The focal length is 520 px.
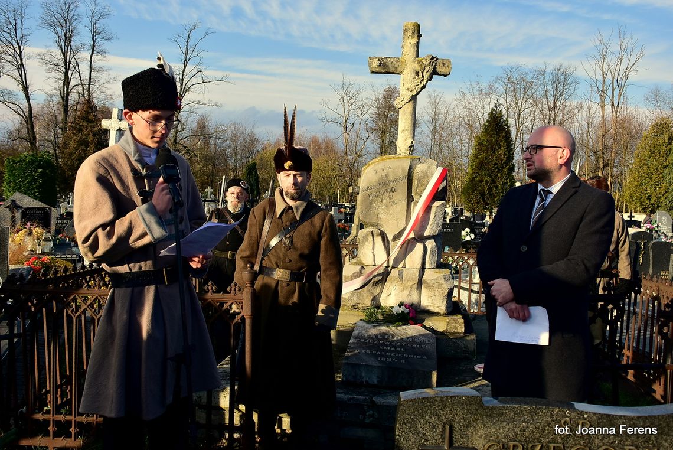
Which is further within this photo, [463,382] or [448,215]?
[448,215]

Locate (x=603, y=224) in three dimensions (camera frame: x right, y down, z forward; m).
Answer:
(1.34, 0.00, 2.60)

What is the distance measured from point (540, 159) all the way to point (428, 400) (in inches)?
58.8

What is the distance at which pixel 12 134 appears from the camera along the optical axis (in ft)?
151

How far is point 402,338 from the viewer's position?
4.95 m

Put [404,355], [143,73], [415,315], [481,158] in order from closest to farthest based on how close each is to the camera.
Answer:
[143,73] < [404,355] < [415,315] < [481,158]

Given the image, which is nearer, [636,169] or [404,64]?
[404,64]

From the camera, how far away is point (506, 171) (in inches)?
949

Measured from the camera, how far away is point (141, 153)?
2.43m

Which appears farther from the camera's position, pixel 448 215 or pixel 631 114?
pixel 631 114

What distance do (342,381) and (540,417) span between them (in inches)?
105

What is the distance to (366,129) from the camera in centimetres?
3666

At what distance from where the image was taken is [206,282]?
6.35m

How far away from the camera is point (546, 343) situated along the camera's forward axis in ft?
8.55

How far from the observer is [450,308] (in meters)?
6.11

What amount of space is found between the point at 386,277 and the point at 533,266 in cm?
363

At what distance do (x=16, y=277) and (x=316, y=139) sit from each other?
5323 cm

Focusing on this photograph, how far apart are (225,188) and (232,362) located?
7.40 meters

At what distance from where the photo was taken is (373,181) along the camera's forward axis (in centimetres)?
646

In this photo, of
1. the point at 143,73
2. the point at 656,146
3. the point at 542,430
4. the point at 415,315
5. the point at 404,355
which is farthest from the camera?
the point at 656,146

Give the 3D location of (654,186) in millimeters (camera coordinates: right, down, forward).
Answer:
(17758, -2123, 28906)

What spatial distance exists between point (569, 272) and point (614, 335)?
2085 millimetres

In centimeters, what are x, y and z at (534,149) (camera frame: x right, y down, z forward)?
(106, -40, 279)
